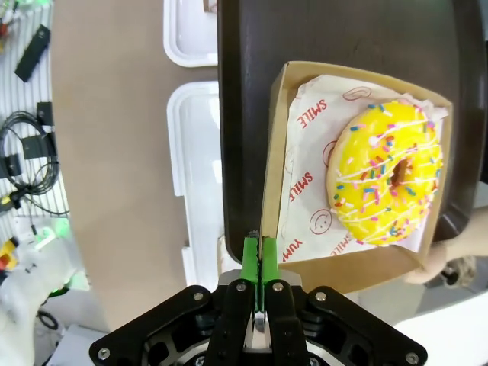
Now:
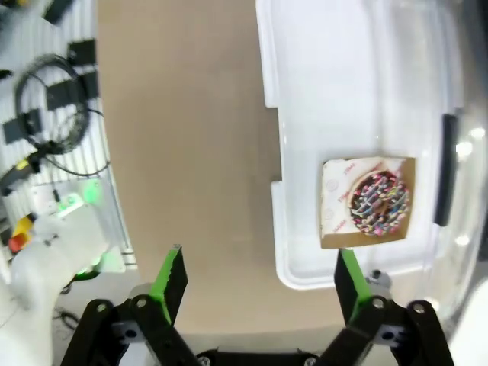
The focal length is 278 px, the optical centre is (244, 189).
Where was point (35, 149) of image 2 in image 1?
[16, 189]
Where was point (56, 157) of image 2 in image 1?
[33, 196]
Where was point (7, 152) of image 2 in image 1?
out of view
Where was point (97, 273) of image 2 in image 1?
[68, 289]
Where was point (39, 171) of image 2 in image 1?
[19, 206]
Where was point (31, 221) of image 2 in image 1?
[14, 245]
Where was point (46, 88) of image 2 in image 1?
[22, 140]
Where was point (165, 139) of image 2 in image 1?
[107, 208]
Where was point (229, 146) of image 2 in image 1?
[152, 217]
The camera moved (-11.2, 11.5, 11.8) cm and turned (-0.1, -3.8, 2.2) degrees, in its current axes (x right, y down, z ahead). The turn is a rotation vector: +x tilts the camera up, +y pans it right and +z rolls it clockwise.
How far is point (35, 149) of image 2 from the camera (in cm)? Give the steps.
In image 1: (16, 189)
Lens distortion: too large to triangulate
Depth by eye ≈ 52.4 cm
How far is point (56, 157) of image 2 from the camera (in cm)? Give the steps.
In image 1: (33, 196)
Lens distortion: too large to triangulate
Depth by eye ≈ 53.4 cm
